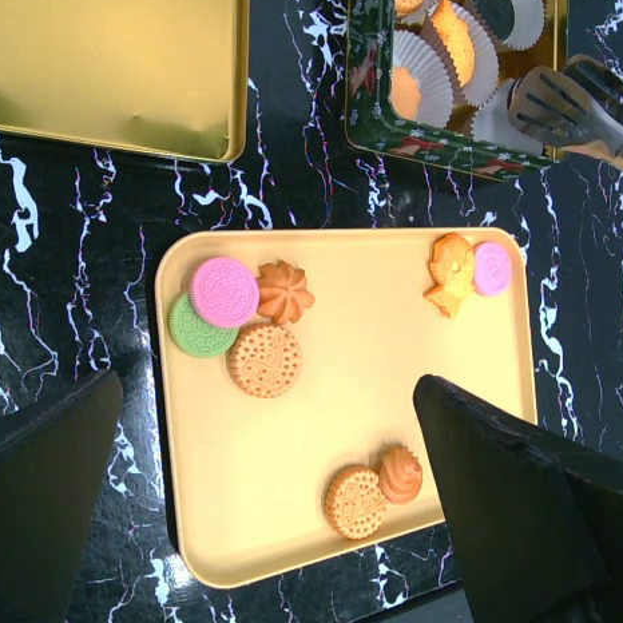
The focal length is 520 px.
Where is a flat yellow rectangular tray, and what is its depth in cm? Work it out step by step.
Position in the image: (340, 395)
Endpoints: (335, 230), (363, 547)
Apparent span = √((363 − 335)² + (547 − 230)²) = 318 px
Real span ≈ 22.1 cm
Distance from the camera = focal length × real span ÷ apparent span = 520 × 22.1 ÷ 318 = 36.1 cm
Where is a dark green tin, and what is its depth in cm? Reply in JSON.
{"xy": [447, 143], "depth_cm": 36.6}
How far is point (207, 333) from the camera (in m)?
0.320
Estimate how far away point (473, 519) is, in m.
0.108
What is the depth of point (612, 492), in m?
0.065
